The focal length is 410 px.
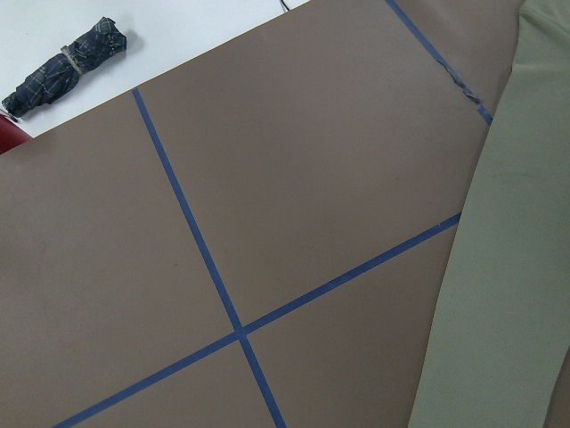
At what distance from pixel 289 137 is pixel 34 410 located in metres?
0.455

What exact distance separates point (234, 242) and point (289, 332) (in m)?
0.129

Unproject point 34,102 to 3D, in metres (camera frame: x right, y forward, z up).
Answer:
(-0.447, 0.734, 0.202)

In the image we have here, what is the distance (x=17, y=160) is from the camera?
1.988 ft

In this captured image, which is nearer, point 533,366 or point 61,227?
point 533,366

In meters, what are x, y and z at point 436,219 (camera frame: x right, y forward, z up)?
(0.181, 0.496, -0.004)

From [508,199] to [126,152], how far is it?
505 mm

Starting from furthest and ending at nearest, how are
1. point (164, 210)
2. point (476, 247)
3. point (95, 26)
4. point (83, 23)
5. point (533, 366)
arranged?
point (83, 23) > point (95, 26) > point (164, 210) > point (476, 247) > point (533, 366)

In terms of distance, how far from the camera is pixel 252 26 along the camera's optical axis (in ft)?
2.499

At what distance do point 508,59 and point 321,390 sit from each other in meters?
0.492

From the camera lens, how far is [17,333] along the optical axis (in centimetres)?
51.6

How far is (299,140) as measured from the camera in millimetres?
557

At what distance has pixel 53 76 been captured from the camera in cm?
72.9

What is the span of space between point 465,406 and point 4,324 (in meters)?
0.554

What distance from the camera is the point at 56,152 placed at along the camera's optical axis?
602mm

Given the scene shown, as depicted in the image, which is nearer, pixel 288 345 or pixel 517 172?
pixel 288 345

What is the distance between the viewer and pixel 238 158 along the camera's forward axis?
1.836 feet

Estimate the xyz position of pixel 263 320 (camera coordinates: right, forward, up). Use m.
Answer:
(-0.026, 0.483, -0.121)

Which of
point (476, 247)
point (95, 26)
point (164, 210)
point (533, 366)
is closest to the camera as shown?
point (533, 366)

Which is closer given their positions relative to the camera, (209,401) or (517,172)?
(209,401)

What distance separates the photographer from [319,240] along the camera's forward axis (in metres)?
0.506

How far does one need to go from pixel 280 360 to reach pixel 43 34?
790 mm

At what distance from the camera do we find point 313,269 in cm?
49.5
